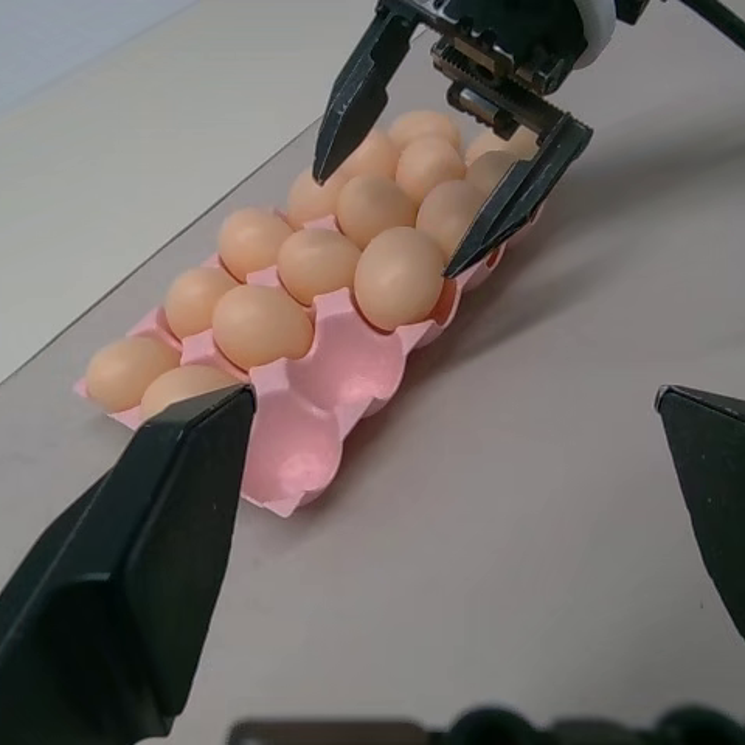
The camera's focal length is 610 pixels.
Would the egg go between two walls 2 cm apart? (Y/N)
N.

